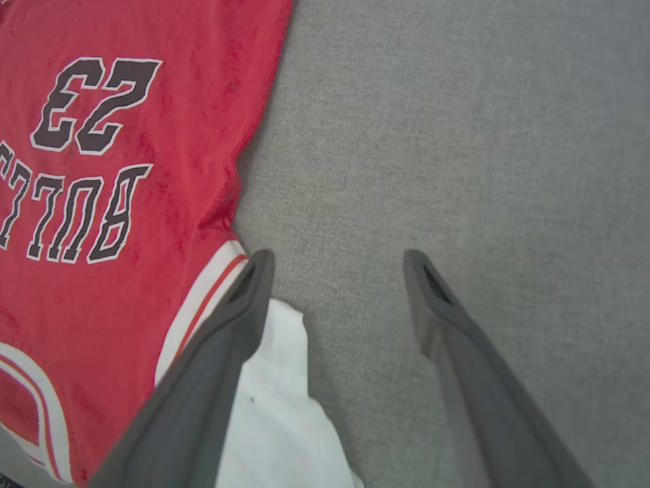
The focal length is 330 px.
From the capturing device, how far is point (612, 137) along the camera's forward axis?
0.561 ft

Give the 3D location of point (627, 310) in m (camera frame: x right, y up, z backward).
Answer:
(0.149, -0.033, -0.153)

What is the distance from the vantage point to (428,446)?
0.16 m

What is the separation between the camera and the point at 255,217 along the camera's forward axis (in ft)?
0.65

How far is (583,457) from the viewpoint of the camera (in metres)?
0.14

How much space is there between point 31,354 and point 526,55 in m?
0.37

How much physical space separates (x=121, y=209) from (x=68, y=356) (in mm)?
100

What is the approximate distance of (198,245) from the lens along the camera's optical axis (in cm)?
19.8

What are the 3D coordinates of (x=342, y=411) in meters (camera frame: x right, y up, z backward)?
(0.009, -0.087, -0.171)

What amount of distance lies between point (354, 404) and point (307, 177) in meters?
0.13

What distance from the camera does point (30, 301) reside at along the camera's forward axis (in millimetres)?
223

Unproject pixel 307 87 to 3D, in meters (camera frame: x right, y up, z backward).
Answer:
(-0.011, 0.101, -0.211)

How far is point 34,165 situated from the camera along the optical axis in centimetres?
24.2

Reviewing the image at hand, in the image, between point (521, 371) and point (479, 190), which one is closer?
point (521, 371)

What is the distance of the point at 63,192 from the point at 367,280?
0.22m

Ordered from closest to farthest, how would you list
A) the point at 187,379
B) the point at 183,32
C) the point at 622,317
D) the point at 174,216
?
the point at 187,379, the point at 622,317, the point at 174,216, the point at 183,32

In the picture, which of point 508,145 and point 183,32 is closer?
point 508,145

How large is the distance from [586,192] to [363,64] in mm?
150

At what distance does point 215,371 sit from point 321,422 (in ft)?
0.38

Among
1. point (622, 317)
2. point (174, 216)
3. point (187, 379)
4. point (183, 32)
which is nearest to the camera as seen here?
point (187, 379)

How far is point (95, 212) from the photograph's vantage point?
22.1cm

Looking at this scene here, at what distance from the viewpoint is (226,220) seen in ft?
0.65
